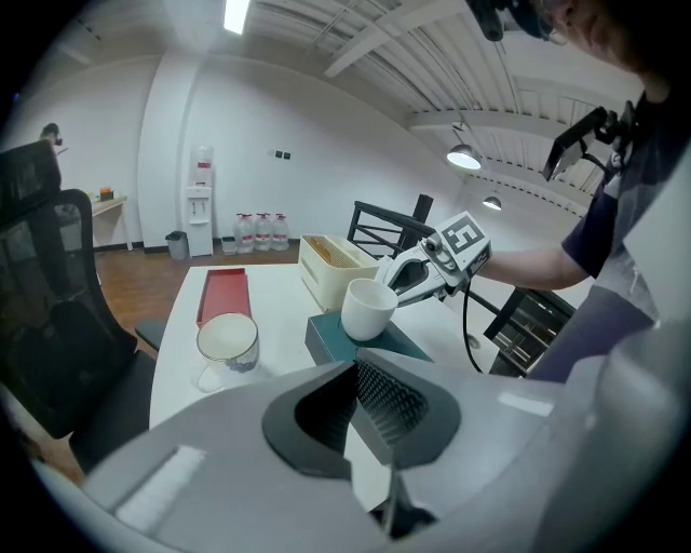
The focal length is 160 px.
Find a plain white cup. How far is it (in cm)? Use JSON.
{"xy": [358, 320], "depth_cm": 22.4}
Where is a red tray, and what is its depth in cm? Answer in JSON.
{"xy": [224, 294], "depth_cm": 33.0}
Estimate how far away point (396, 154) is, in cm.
257.7
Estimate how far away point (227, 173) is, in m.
1.612
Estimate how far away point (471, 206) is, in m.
3.792
